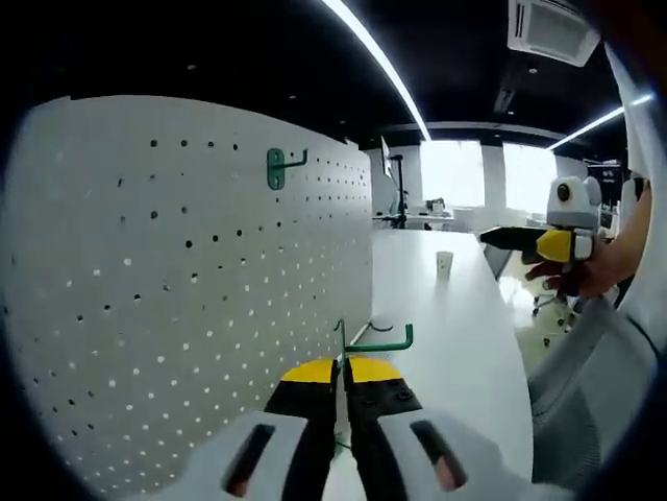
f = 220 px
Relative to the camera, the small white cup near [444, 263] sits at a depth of 74.7 cm.
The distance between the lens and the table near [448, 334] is 41.4 cm.
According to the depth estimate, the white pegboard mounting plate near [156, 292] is 11.5 cm from the camera.
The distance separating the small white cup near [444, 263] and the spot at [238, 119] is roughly 78.0 cm.
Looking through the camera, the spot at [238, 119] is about 15.6 cm away.
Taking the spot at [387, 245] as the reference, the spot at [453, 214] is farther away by 181.6 cm.
